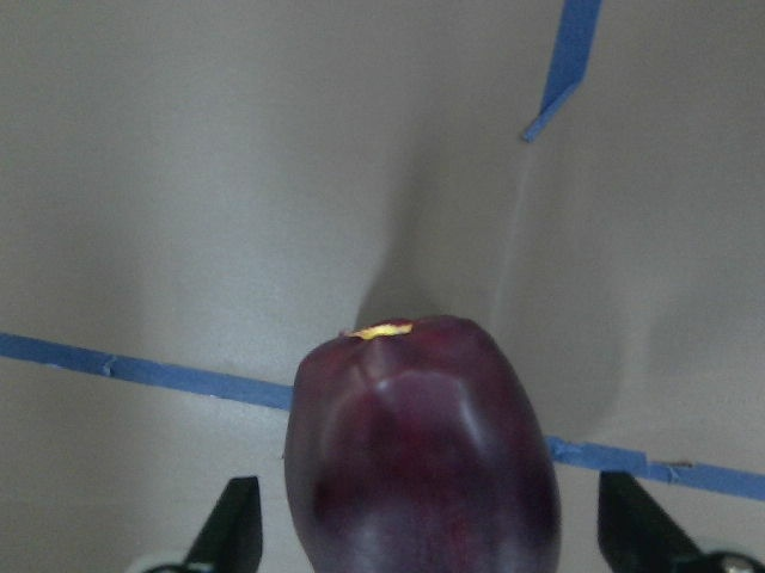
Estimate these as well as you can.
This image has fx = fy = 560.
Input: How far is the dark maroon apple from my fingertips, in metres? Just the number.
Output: 0.041
